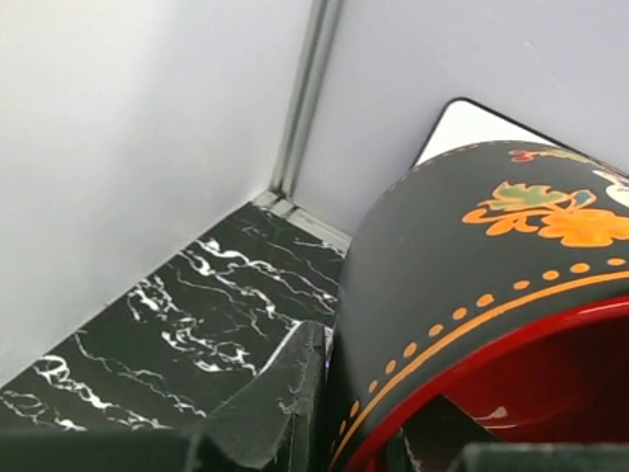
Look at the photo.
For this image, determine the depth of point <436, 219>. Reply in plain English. 12.1 cm, roughly.
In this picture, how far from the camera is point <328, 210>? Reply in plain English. Close to 94.8 cm.
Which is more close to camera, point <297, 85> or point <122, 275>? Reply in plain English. The nearer one is point <122, 275>.
